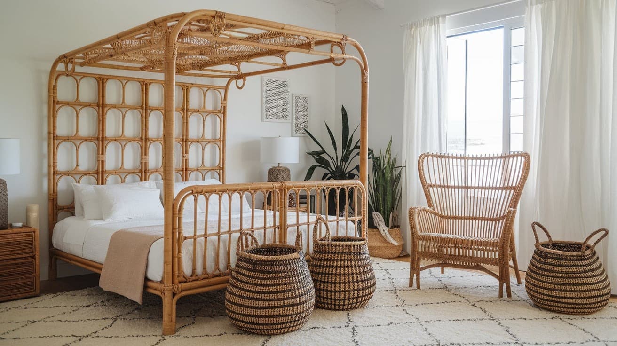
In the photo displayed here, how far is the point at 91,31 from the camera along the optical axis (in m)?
4.48

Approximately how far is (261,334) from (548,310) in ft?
6.23

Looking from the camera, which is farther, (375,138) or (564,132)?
(375,138)

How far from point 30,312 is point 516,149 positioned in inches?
160

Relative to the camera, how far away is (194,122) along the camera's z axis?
517cm

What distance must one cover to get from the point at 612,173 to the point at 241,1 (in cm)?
372

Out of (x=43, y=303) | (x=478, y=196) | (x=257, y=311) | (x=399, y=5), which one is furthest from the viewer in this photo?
(x=399, y=5)

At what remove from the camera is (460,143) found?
5289mm

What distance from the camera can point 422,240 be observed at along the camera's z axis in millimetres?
4023

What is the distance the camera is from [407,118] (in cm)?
542

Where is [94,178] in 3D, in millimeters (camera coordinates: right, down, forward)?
(-1822, 46, 4531)

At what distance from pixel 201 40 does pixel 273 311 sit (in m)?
1.85

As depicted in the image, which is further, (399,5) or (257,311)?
(399,5)

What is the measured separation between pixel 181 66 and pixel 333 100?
2.28 meters

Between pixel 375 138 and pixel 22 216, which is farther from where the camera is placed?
pixel 375 138

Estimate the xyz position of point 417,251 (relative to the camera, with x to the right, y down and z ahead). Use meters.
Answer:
(0.83, 0.60, 4.05)

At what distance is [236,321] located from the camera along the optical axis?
299 cm

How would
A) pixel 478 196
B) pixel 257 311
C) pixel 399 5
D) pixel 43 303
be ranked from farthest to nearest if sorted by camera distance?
pixel 399 5 → pixel 478 196 → pixel 43 303 → pixel 257 311

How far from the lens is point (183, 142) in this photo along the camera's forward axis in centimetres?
503

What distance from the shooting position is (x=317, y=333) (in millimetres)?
3020

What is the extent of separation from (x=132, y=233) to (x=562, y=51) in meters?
3.47

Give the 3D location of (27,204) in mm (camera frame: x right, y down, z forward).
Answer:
(-2191, 247, 4145)

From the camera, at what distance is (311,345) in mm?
2832
